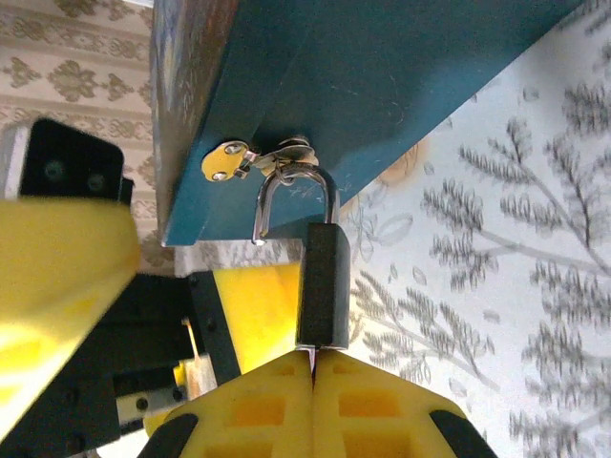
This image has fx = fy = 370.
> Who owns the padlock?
The photo can't show who owns the padlock.
> Need depth of the point at 10,208 from the camera.
2.7 inches
> how far between the padlock at pixel 323,286 and the spot at pixel 312,355
0.7 inches
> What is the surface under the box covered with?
A pale cloth or covering with a leafy branch pattern
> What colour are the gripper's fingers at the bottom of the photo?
Yellow
